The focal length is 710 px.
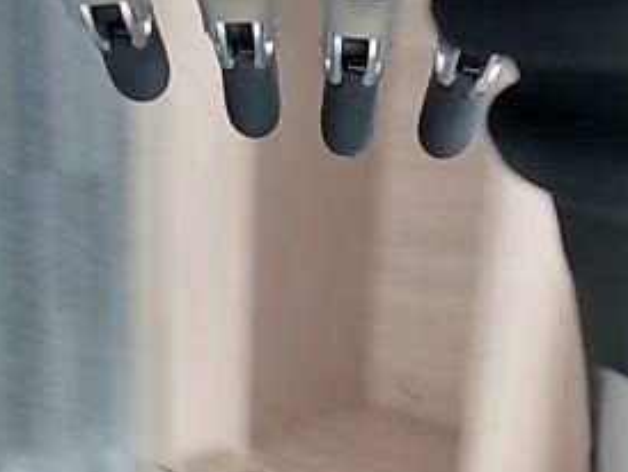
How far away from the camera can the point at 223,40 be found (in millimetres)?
166

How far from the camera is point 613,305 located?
63 millimetres

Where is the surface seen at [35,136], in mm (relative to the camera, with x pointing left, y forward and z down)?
(260, 685, -92)

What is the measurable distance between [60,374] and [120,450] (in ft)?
0.38

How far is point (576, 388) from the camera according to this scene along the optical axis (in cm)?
53.4

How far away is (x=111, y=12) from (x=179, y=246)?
605 millimetres

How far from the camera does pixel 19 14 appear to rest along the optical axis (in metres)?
0.67

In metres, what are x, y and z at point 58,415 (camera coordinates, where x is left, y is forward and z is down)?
(0.259, 0.707, 0.182)

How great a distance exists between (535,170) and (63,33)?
71.0 centimetres

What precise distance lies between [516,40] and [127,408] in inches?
30.12

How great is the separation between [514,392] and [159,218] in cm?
42.3

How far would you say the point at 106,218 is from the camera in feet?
2.43

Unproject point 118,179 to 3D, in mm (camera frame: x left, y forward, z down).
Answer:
(201, 748, -57)

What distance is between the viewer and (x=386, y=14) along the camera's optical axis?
0.16 meters

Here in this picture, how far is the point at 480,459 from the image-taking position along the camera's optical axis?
1.648ft

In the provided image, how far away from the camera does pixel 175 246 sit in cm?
73.7

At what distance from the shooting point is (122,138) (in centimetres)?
74.9
